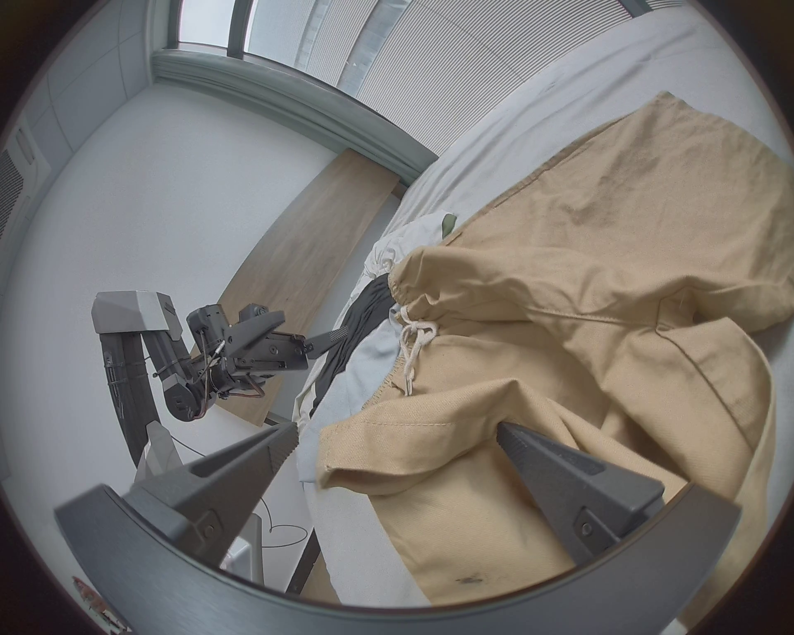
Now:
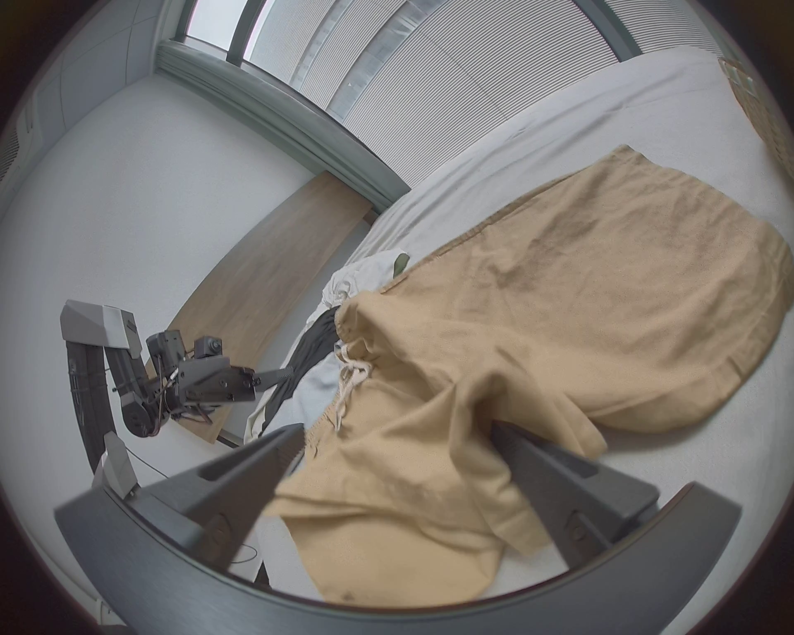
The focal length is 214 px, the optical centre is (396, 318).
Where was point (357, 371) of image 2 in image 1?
[422, 331]
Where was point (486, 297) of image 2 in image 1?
[563, 234]
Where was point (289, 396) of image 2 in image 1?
[342, 369]
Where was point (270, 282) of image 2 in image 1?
[307, 264]
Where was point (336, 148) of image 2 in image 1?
[356, 124]
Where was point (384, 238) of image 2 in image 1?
[421, 204]
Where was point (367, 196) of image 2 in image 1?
[394, 169]
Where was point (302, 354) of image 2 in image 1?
[352, 326]
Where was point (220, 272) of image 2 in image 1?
[255, 258]
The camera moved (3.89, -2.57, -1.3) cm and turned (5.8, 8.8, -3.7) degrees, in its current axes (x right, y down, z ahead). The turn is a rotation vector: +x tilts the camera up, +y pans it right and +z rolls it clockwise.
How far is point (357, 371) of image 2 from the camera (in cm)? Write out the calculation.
Same point in image 1: (422, 331)
Lens distortion: small
Corrected for the turn = (422, 331) rotated by (-5.8, -8.8, 3.7) degrees = (388, 353)
Disparity in x = 388 - 357 = 31 px
Pixels from centre = 388 - 396 = -8 px
Depth = (focal length * move right - pixels from centre * move ahead) / disparity = (214 * 3.89 - (-8) * (-1.3)) / 31 = (832.46 - 10.4) / 31 = 822.06 / 31 = 26.5 cm
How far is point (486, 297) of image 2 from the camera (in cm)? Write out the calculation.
Same point in image 1: (563, 234)
Lens distortion: too large to triangulate
Estimated depth ≈ 18.2 cm
